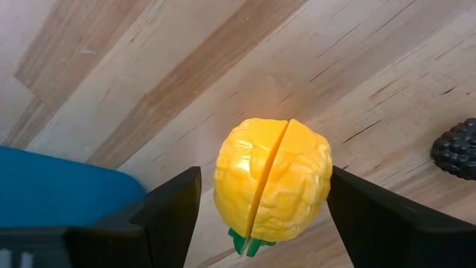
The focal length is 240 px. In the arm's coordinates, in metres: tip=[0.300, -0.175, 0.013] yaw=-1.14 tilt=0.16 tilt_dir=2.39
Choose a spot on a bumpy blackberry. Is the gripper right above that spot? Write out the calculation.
Bumpy blackberry: at (454, 149)
Going straight down, the gripper lands at: (265, 175)
Error right in the picture ≈ 0.079 m
Error up in the picture ≈ 0.014 m
Picture right, in the arm's axes = (cos(yaw), sin(yaw)) = (cos(-1.14), sin(-1.14)) = (0.418, -0.909)
Picture up, in the arm's axes = (-sin(yaw), cos(yaw)) = (0.909, 0.418)
Move = error right · picture right + error up · picture up = 0.079 · (0.418, -0.909) + 0.014 · (0.909, 0.418) = (0.046, -0.066) m
Goal = tip + move = (0.300, -0.175) + (0.046, -0.066) = (0.346, -0.241) m
Length of the move = √(0.046² + (-0.066)²) = 0.080 m
Lined up (within 0.02 m)? 0.080 ≥ 0.02, so no
